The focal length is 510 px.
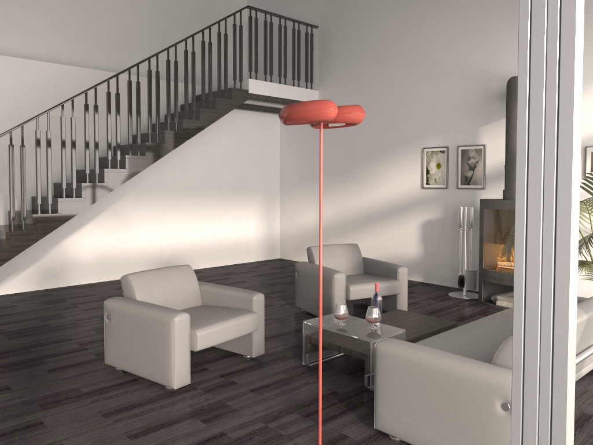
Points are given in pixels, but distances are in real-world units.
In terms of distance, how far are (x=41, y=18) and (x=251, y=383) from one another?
6634 millimetres

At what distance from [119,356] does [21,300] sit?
122 inches

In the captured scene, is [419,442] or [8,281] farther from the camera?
[8,281]

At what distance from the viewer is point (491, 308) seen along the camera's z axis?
19.2ft

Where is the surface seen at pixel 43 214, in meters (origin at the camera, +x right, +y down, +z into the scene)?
(-2.89, 0.13, 5.85)

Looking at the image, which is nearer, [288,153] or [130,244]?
[130,244]

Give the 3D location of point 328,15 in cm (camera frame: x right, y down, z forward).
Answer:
(53, -313, 859)

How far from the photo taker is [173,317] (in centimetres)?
345

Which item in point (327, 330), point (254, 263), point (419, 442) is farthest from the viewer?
point (254, 263)

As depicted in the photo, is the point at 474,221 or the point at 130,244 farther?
the point at 130,244

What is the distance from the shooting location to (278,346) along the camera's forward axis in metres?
4.48

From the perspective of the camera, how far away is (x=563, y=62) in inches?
53.7

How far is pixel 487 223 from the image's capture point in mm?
5925

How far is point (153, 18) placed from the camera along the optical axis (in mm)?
8849

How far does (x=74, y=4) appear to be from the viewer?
7.94 m

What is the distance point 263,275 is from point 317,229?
150cm

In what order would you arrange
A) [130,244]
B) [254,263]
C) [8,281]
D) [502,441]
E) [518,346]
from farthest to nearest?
[254,263] > [130,244] > [8,281] > [502,441] > [518,346]

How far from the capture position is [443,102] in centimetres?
706

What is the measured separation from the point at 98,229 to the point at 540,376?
682 cm

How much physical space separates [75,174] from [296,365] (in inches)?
146

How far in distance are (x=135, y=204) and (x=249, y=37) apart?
3049mm

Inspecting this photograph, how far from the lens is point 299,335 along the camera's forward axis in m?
4.80

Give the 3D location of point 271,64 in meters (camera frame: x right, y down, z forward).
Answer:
(-0.40, -2.18, 8.09)
